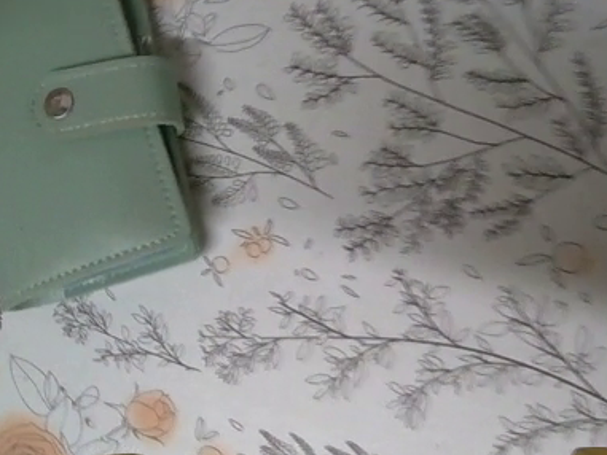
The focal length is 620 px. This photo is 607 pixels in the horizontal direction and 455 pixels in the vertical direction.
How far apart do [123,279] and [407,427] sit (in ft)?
0.35

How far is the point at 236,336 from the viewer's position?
205 mm

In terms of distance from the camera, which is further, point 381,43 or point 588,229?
point 381,43

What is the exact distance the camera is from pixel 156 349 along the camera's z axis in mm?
214

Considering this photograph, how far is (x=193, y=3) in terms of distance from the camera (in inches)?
8.40

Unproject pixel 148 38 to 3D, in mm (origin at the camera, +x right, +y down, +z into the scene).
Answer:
(-51, -63, 213)

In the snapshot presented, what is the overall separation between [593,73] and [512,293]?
0.218 ft

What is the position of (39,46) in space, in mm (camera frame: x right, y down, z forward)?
(-87, -59, 213)

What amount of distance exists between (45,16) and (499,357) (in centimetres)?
18.2

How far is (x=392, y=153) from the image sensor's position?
0.19 m

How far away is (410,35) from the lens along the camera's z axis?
18.8cm

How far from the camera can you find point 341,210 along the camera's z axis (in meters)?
0.19

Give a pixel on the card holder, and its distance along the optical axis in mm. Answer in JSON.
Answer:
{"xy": [69, 124], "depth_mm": 202}

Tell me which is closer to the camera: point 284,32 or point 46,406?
point 284,32

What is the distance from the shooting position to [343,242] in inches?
7.61

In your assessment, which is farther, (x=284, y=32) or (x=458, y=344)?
(x=284, y=32)

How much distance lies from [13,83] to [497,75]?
157 mm

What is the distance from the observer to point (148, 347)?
21.5 centimetres
